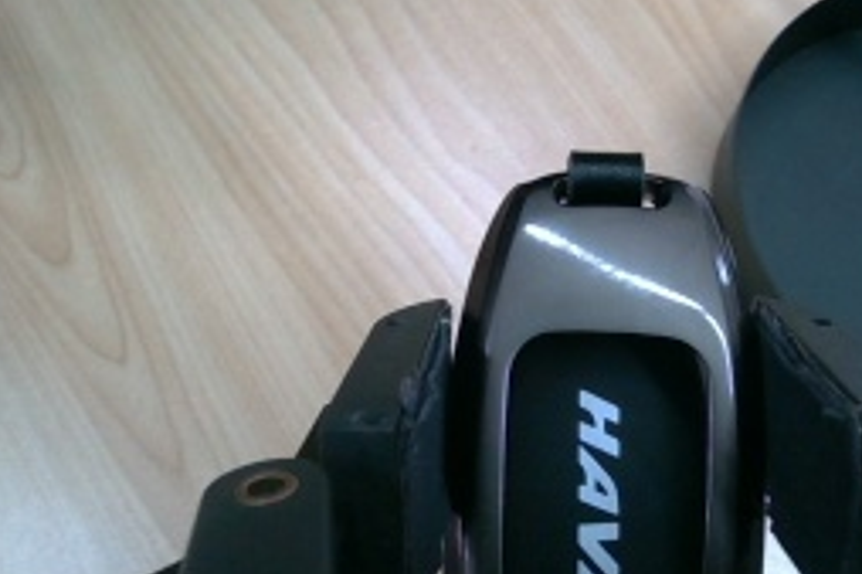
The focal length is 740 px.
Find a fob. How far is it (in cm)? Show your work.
Position in the image: (605, 528)
Opposite edges: (453, 436), (738, 436)
Size in the image = 738 − 453 = 285 px
True size ≈ 3.4 cm
Depth = focal length × true size / size in the image = 740 × 3.4 / 285 = 8.8 cm
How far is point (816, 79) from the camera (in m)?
0.26
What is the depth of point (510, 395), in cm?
8.6
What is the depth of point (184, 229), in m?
0.24
